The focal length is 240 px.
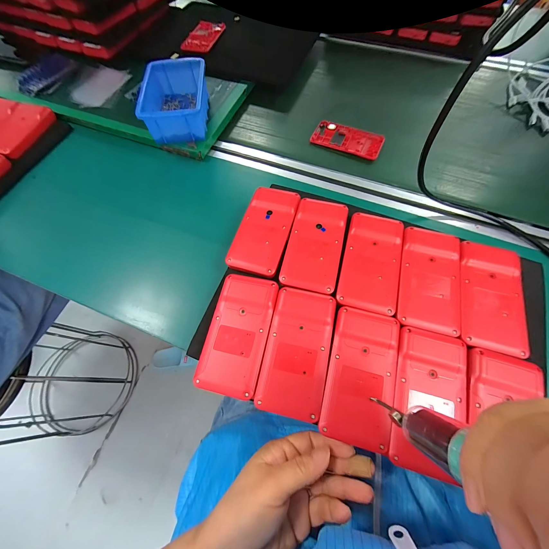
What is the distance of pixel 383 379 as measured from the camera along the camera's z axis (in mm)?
224

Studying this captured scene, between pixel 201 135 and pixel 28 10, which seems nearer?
pixel 201 135

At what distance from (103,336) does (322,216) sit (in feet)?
3.710

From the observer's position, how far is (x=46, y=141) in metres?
0.433

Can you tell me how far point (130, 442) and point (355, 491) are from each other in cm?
104.9

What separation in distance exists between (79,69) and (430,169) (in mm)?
758

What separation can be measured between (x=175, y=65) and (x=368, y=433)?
60.3 cm

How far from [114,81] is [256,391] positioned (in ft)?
2.044

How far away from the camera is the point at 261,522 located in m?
0.176

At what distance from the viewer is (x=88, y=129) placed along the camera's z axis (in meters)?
0.445

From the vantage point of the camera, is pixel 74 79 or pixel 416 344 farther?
pixel 74 79

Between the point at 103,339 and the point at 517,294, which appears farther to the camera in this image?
the point at 103,339

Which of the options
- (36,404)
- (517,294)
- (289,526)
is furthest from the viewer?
(36,404)

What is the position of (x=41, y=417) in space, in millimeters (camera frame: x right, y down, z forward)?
(-866, 530, 891)

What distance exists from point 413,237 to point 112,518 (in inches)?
49.98

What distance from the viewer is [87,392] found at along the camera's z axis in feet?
3.248

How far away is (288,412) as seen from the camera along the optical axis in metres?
0.217

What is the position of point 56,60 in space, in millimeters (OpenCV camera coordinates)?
(-459, -452, 506)

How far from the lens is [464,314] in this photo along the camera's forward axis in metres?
0.245

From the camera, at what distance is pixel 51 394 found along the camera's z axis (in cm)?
95.5

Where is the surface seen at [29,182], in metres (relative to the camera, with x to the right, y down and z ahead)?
(-0.428, -0.160, 0.418)

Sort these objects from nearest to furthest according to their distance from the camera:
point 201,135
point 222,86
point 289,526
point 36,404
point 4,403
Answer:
point 289,526 → point 201,135 → point 222,86 → point 4,403 → point 36,404

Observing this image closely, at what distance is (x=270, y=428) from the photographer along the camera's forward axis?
0.325 m
